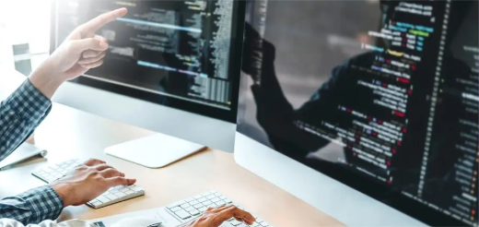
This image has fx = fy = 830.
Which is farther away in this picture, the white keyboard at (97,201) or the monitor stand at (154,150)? It would be the monitor stand.
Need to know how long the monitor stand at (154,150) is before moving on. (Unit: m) I'd put the monitor stand at (154,150) at 0.22m.
